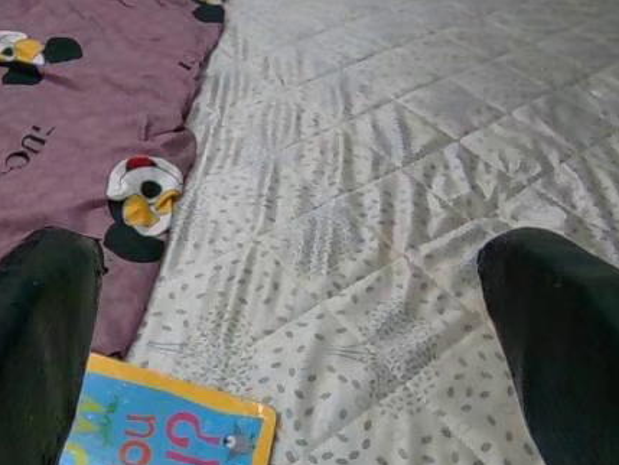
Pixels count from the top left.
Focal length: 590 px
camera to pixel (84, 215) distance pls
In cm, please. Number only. 52.1
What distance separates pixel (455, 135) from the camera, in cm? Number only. 70.2
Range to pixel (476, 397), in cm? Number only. 46.9
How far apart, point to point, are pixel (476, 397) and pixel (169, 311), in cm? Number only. 25.4
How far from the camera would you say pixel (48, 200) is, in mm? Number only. 527
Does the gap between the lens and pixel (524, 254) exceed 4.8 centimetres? Yes.
